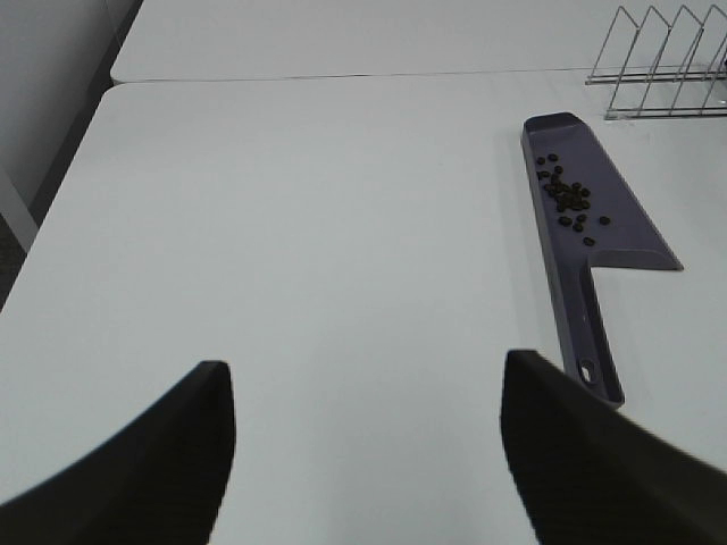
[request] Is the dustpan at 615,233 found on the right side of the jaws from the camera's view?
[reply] yes
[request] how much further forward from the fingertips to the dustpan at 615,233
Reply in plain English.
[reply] 13.3 inches more.
